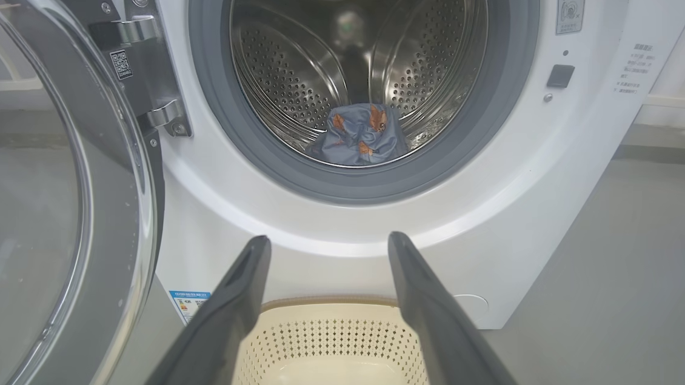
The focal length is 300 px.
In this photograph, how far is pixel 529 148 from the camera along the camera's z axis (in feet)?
1.080

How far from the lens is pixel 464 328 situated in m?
0.061

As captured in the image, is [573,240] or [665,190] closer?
[573,240]

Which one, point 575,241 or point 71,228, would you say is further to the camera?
point 575,241

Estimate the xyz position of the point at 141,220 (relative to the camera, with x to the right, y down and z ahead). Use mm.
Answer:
(-117, 16, 168)

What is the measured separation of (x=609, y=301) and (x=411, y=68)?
0.627m

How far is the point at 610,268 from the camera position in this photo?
2.213 feet

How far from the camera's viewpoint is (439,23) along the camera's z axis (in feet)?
1.656

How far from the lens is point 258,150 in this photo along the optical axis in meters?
0.328

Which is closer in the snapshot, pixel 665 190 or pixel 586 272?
pixel 586 272

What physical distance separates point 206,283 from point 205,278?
0.011 m

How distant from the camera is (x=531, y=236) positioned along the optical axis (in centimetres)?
38.8

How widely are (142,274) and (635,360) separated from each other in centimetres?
75.1

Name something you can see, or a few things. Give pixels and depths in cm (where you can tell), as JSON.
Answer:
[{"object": "bright metal hinge", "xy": [152, 57], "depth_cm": 24.6}, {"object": "washing machine door", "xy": [40, 208]}]

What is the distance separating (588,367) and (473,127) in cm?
49.0

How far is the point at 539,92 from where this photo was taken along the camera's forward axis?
29.4cm

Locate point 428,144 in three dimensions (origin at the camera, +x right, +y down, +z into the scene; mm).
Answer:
(107, -59, 364)

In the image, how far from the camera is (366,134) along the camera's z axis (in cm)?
45.6
